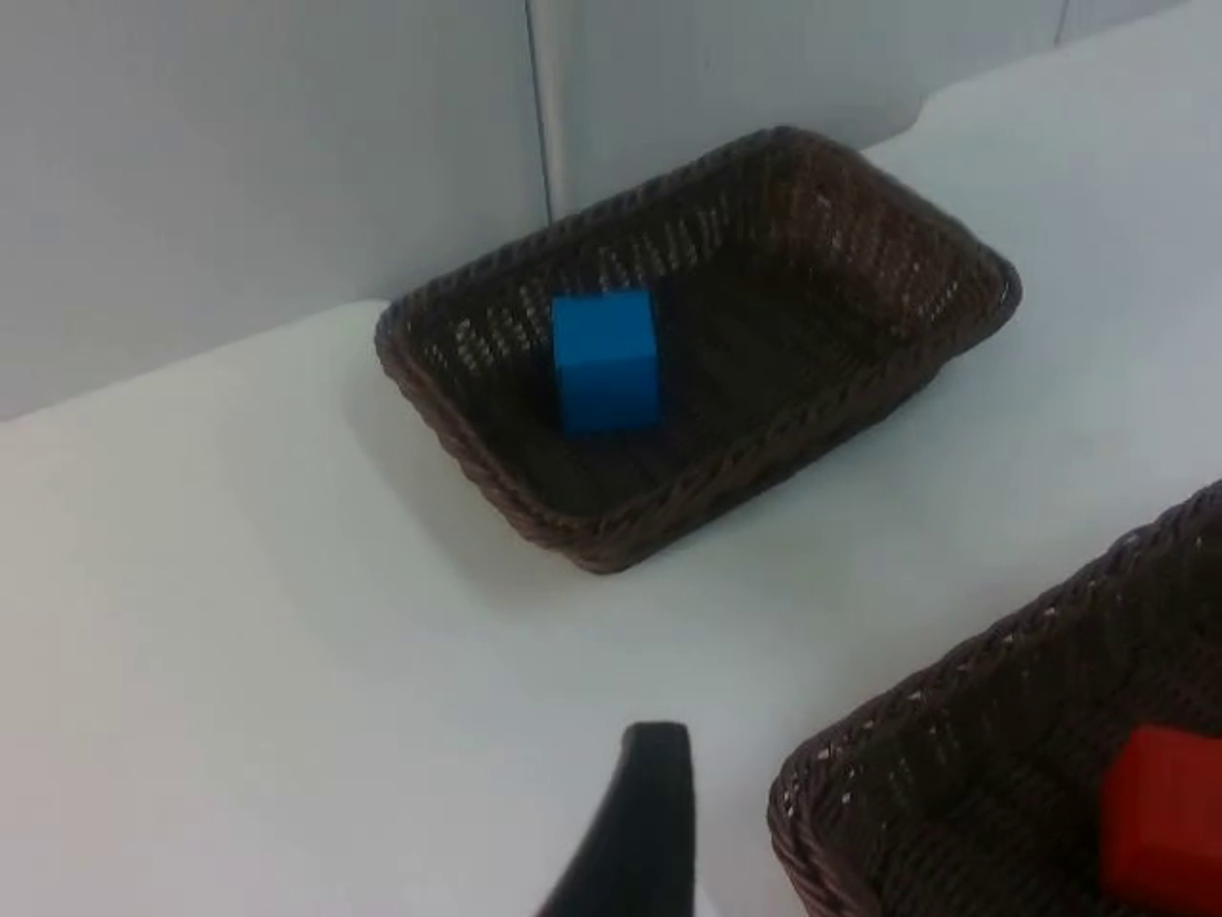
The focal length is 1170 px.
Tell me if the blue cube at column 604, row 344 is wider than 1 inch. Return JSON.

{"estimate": true}

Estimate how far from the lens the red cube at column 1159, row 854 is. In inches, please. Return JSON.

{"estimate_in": 16.5}

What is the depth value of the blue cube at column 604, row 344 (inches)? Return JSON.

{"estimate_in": 22.5}

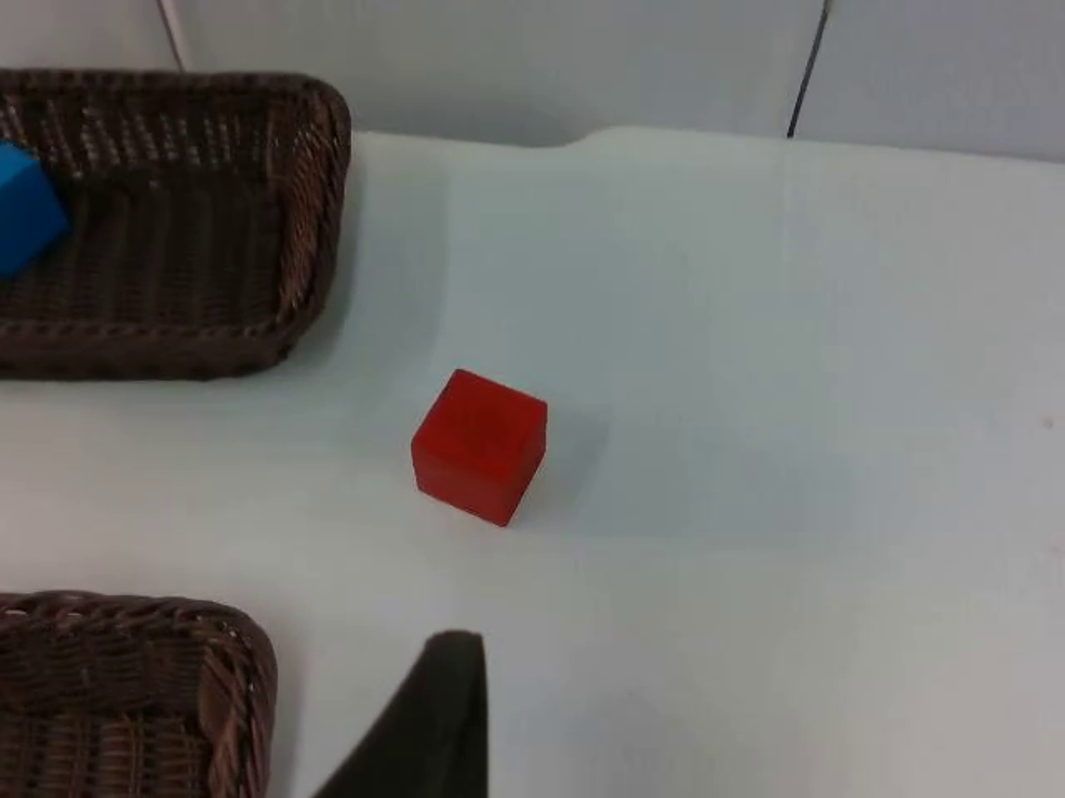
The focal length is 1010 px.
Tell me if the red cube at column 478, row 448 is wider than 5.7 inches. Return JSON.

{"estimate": false}

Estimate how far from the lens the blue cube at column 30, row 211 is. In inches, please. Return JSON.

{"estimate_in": 21.5}

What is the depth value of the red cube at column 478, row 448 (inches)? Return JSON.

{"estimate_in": 18.3}

